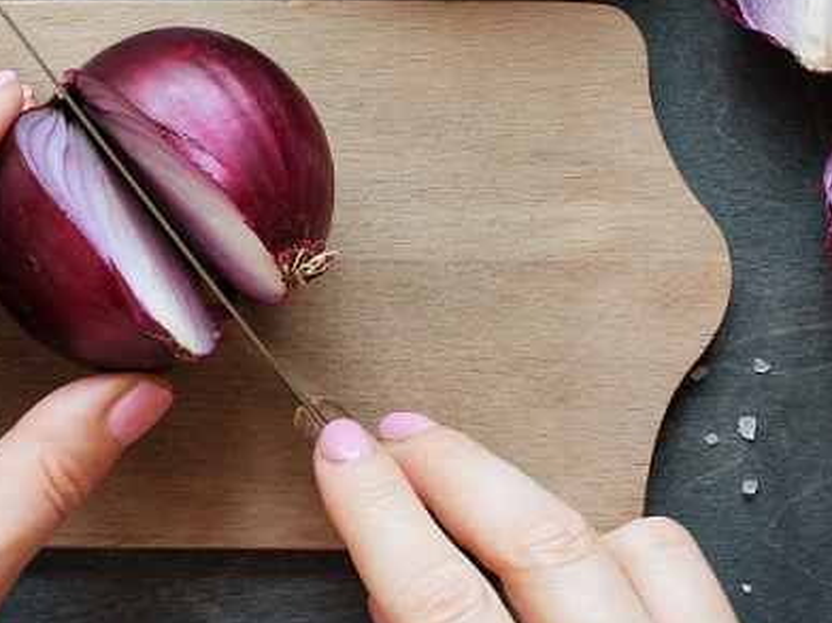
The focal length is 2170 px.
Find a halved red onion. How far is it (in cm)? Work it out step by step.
Position in the image: (184, 169)
Edges: (5, 305), (303, 96)
Size in the image = sqrt((303 - 5)**2 + (305 - 96)**2) = 364 px
Actual size ~ 7.4 cm
Depth = focal length * actual size / size in the image = 2170 * 7.4 / 364 = 44.1 cm
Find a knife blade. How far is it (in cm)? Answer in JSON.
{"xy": [118, 164], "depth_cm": 44.2}
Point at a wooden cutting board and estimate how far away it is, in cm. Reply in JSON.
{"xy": [416, 298], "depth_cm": 48.3}
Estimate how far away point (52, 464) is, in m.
0.439
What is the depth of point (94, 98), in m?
0.441
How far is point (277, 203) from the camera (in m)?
0.443
